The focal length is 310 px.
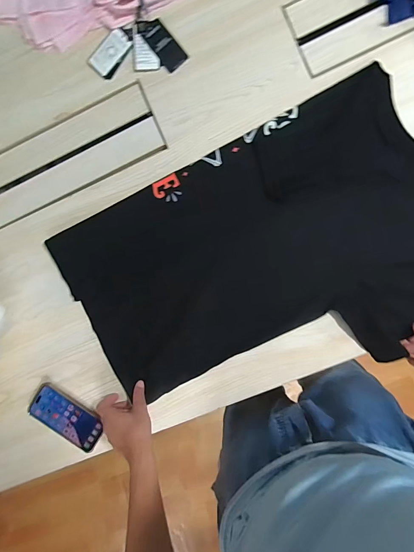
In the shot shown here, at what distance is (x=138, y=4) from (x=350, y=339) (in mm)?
752

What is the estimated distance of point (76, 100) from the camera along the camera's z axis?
638 mm

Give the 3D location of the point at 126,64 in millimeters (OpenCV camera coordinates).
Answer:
(-161, -421, 617)

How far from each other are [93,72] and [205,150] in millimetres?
284

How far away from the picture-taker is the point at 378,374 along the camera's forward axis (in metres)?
1.308

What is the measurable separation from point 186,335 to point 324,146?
0.468 metres

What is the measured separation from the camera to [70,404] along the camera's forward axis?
66.0cm

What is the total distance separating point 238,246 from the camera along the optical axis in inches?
26.27

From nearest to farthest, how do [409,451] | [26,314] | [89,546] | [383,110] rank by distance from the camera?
1. [409,451]
2. [383,110]
3. [26,314]
4. [89,546]

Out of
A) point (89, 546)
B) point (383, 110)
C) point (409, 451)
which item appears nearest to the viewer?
point (409, 451)

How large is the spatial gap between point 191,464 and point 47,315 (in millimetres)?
1152

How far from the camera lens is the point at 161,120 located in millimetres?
627

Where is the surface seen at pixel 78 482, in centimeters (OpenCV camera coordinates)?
(-67.5, 108.4, 163.2)

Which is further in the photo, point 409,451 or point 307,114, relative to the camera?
point 307,114

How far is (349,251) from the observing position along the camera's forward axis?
59.8cm

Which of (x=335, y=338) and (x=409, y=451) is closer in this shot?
(x=409, y=451)

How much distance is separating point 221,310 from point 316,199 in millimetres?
301

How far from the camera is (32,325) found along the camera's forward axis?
64.7 cm

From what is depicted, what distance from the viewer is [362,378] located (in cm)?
59.1

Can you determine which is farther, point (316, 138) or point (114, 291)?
point (114, 291)

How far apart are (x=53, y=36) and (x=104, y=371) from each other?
0.688 meters

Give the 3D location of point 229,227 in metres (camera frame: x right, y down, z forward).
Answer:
(0.047, -0.103, 0.657)

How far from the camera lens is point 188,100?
0.624m
